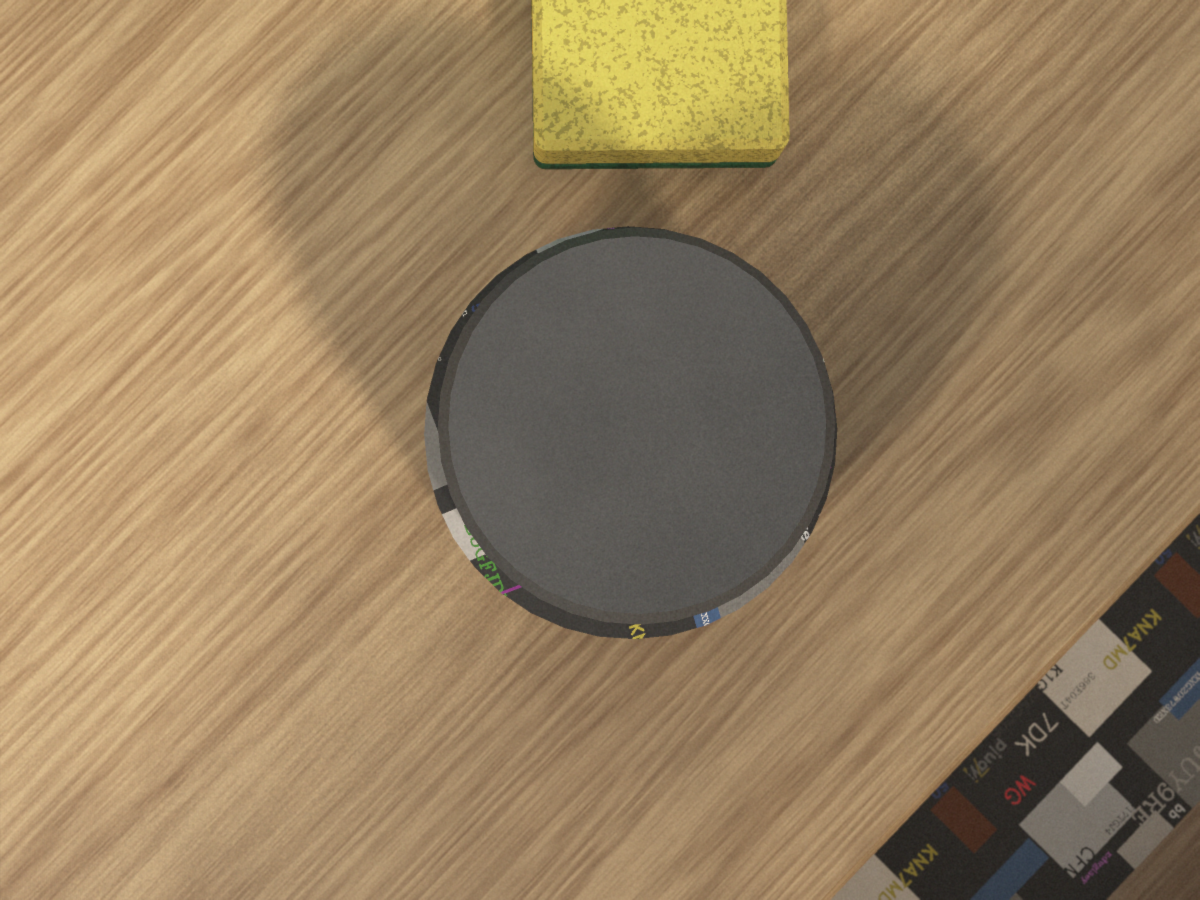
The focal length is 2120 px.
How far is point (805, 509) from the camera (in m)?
0.391
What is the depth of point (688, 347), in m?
0.392
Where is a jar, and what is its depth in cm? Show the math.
Pixel: (630, 432)
Endpoints: (447, 524), (814, 340)
Apparent span = sqrt((814 - 447)**2 + (524 - 340)**2) = 411 px
Real span ~ 7.9 cm
Depth = focal length * real span / apparent span = 2120 * 7.9 / 411 = 40.7 cm
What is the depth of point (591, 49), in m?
0.466
